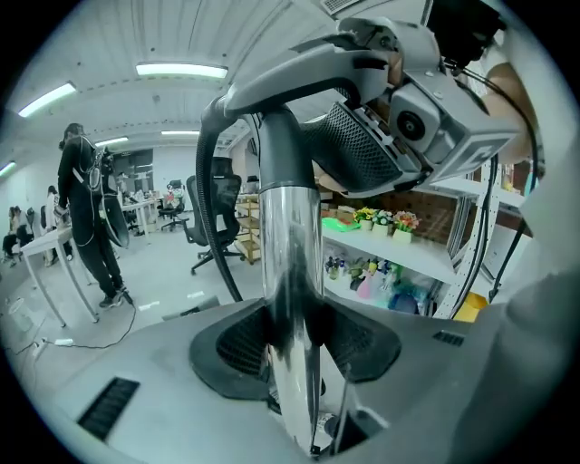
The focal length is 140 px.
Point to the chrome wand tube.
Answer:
(288, 271)

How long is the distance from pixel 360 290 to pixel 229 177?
1421 millimetres

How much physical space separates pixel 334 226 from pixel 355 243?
231 mm

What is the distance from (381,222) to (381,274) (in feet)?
1.138

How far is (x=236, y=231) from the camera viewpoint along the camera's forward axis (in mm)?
1368

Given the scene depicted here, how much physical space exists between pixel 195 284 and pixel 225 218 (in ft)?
2.362

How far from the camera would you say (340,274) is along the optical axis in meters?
1.050

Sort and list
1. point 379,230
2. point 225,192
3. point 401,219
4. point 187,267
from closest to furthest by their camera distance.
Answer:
point 401,219 < point 379,230 < point 225,192 < point 187,267

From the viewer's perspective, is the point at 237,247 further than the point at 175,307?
Yes

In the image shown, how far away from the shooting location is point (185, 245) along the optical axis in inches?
76.16

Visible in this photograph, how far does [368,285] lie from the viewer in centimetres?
84.1

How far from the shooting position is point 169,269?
127.5cm

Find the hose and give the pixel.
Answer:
(207, 209)

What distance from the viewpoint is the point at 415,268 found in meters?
0.554

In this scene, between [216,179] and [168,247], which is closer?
[216,179]

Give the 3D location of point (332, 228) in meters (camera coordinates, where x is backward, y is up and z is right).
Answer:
(-1.019, 0.023, 0.284)

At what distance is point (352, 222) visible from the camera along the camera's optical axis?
41.37 inches

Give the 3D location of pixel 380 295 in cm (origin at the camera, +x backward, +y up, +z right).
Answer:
(-79.4, -43.4, 57.8)

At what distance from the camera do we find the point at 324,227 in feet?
3.492
